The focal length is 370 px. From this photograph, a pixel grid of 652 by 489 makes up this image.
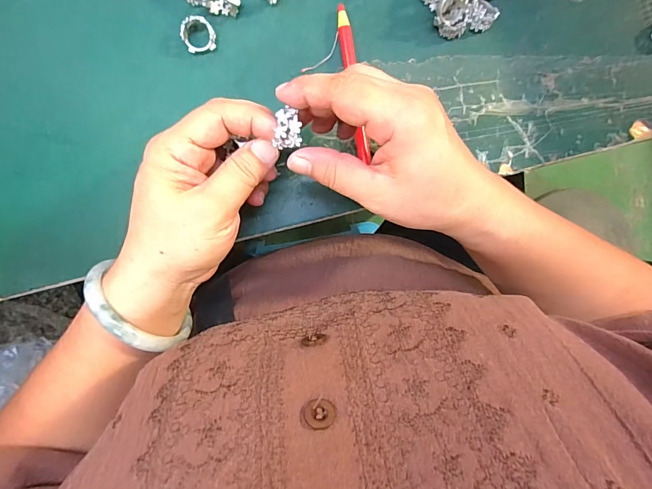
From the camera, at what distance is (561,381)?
0.156 metres

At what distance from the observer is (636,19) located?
271 millimetres

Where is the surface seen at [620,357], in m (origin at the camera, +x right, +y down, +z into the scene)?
(0.145, 0.055, 0.178)

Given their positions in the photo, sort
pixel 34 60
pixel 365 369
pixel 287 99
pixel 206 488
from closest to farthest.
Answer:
pixel 206 488, pixel 365 369, pixel 287 99, pixel 34 60

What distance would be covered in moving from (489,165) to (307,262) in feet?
0.553

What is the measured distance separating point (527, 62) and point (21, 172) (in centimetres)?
37.1

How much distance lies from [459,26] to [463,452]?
0.267 m

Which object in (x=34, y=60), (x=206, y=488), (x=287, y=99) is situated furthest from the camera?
(x=34, y=60)

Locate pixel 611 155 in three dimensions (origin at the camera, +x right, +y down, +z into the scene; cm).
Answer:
(80.4, -25.0, 101.2)

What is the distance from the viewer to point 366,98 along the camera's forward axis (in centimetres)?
17.7

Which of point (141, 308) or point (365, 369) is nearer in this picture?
point (365, 369)

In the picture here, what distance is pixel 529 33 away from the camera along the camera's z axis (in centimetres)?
27.2

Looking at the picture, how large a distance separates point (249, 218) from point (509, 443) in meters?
0.206

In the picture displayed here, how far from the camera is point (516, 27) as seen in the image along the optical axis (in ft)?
0.891

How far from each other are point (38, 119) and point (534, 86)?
1.171 ft

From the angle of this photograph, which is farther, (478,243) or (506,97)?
(506,97)

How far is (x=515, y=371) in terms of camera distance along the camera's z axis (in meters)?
0.158

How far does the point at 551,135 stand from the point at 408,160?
0.167m

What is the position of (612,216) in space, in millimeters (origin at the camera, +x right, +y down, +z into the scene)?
(782, -76, 984)

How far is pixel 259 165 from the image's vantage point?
0.211 meters

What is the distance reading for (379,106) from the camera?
17.7 centimetres

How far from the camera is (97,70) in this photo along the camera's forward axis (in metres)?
0.266

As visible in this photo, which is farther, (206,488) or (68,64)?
(68,64)
